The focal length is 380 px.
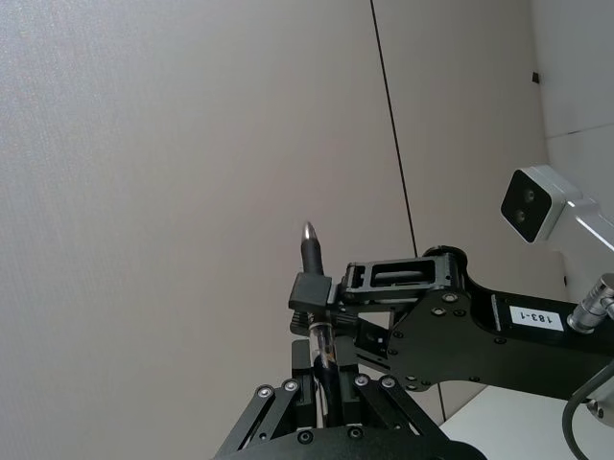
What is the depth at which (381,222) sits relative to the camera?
45.3 centimetres

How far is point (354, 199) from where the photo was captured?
1.412 feet

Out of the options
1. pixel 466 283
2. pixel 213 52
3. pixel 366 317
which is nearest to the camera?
pixel 466 283

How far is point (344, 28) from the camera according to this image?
16.88 inches

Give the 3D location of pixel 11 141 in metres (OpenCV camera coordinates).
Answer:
(-0.205, -0.057, 0.257)

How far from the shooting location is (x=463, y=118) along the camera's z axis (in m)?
0.553

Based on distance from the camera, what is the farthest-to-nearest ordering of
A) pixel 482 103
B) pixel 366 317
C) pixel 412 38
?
1. pixel 482 103
2. pixel 412 38
3. pixel 366 317

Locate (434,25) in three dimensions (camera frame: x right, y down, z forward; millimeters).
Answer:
(174, -276, 519)

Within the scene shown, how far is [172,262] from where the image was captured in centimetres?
31.4

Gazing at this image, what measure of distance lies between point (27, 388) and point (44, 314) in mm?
50

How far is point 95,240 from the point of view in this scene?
283 millimetres

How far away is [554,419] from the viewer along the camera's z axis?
1.602 feet

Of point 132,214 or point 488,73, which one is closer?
point 132,214

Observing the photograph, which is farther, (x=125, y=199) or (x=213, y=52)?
(x=213, y=52)

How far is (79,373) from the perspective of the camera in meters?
0.273

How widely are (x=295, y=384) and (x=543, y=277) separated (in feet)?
2.245

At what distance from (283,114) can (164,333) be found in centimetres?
23.2

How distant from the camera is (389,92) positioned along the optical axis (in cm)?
46.7

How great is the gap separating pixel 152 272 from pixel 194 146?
113mm

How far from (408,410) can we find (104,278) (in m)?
0.246

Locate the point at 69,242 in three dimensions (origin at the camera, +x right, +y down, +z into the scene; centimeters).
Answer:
(-17.4, 1.3, 27.3)

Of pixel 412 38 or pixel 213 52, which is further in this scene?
pixel 412 38

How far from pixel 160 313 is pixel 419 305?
22.9 cm
